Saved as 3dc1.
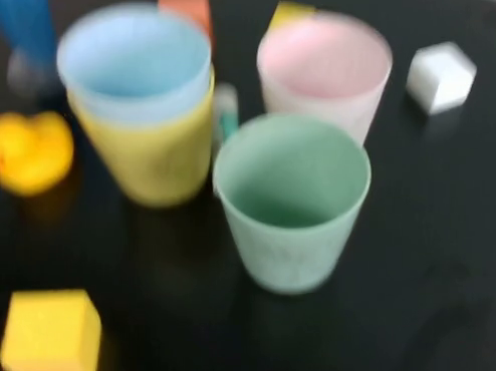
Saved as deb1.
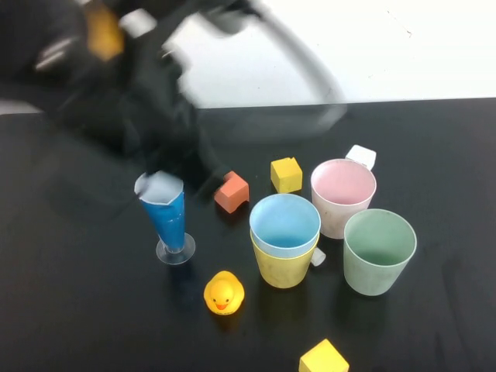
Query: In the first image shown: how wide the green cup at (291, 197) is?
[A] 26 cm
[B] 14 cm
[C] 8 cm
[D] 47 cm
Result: C
